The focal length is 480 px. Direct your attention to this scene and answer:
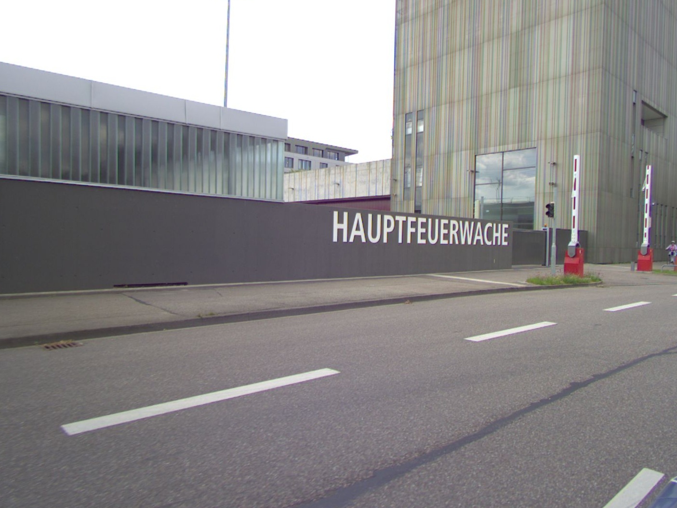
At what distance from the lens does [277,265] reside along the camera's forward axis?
1480 cm

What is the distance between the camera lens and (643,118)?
4394 cm

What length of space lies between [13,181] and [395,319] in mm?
8597

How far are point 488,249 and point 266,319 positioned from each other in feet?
54.8

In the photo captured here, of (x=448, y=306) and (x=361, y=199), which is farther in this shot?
(x=361, y=199)

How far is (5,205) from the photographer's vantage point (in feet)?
31.9

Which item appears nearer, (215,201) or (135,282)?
(135,282)

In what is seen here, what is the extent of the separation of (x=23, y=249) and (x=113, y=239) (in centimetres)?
195

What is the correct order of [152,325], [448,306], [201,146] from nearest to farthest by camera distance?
[152,325] < [448,306] < [201,146]

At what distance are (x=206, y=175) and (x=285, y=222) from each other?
3.03 metres

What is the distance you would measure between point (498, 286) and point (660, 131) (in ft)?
124

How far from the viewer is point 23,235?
10022 mm

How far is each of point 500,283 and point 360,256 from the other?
15.9 feet

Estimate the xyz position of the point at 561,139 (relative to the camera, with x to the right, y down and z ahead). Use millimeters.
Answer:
(15552, -7765, 34701)

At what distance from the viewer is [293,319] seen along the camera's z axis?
9.30 metres

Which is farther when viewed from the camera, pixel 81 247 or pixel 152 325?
pixel 81 247

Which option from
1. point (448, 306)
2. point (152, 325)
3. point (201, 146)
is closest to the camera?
point (152, 325)

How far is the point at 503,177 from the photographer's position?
3771cm

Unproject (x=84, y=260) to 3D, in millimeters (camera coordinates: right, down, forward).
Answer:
(-6015, 145, 10910)

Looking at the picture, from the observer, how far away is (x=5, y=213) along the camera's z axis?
9.75 meters

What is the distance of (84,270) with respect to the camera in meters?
10.9

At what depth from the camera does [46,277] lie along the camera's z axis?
1034cm

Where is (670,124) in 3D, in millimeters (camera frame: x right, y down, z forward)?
(28578, -10799, 43484)
